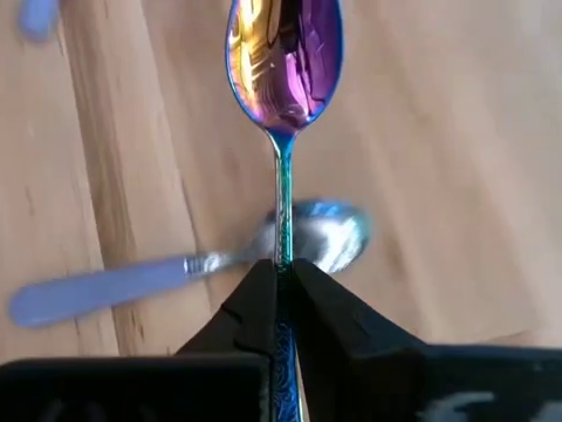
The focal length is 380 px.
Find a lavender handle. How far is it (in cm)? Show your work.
Position in the image: (54, 300)
Opposite edges: (9, 311), (186, 270)
Size in the image = √((186 - 9)² + (311 - 270)²) = 182 px
Real size ≈ 8.5 cm
Distance from the camera = focal length · real size / size in the image = 380 · 8.5 / 182 = 17.7 cm
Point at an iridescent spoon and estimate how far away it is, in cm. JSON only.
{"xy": [285, 35], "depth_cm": 10.6}
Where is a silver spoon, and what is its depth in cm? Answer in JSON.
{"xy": [331, 224], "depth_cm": 16.9}
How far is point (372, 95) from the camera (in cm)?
18.2
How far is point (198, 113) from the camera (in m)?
0.188
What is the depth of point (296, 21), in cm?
10.6
